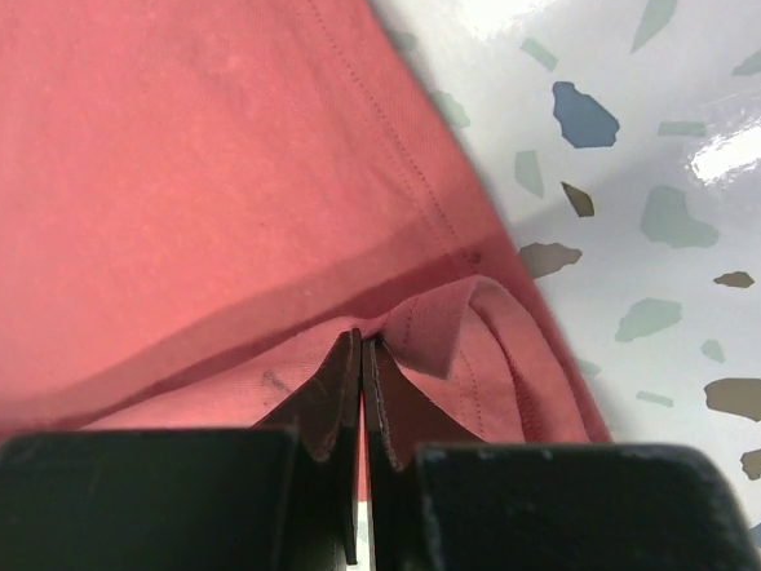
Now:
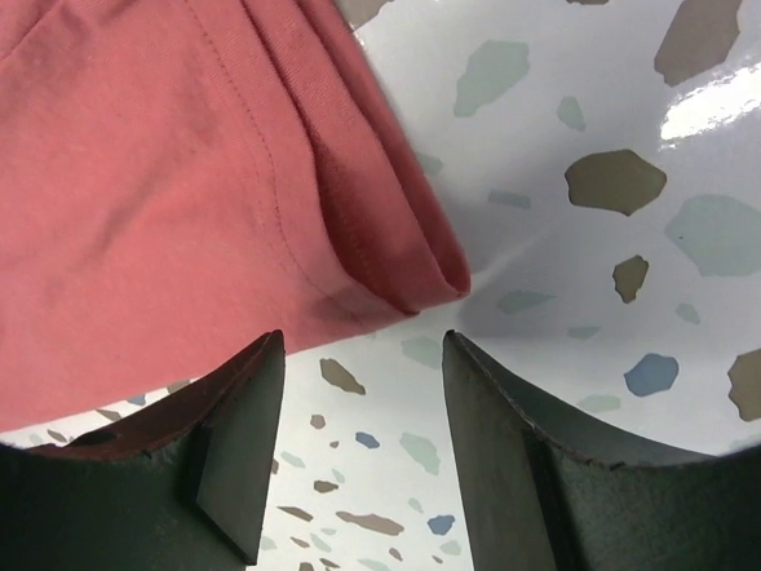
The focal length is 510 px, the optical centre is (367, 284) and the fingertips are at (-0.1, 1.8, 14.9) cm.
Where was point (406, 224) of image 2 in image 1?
[574, 419]
